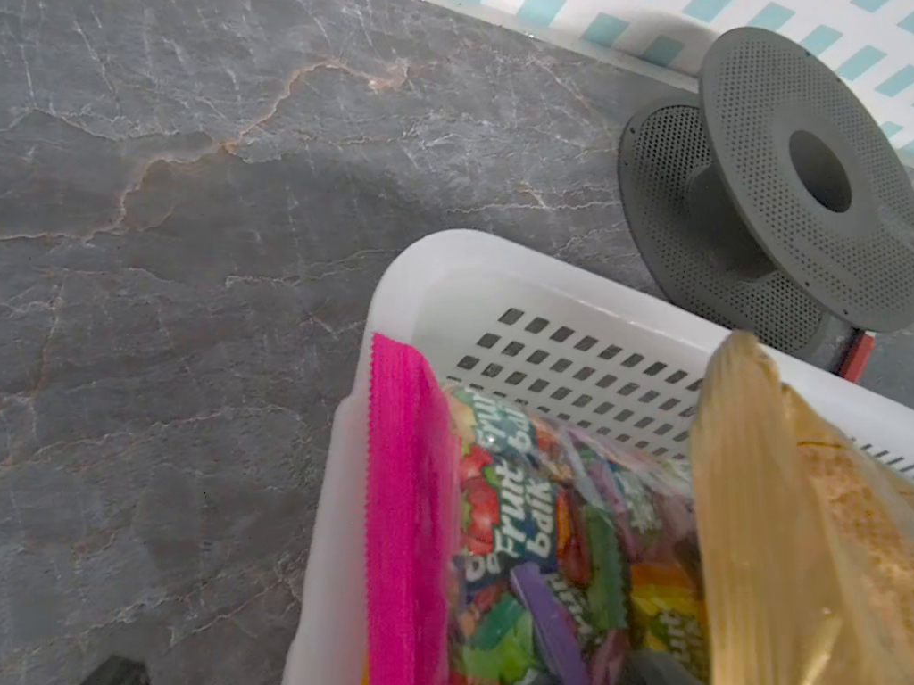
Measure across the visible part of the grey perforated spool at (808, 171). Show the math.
Physical size ≈ 19.5 cm
Edges: (719, 38), (909, 323)
Size in pixels = √((909 - 719)² + (323 - 38)²) = 343 px
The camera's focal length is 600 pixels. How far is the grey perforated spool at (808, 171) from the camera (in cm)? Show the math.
Distance = focal length · physical size / size in pixels = 600 · 19.5 / 343 = 34.1 cm
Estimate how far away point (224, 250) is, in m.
0.268
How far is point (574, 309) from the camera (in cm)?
19.9
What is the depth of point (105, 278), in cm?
24.4
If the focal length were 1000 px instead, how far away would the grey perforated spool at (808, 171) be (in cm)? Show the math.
Distance = focal length · physical size / size in pixels = 1000 · 19.5 / 343 = 56.9 cm
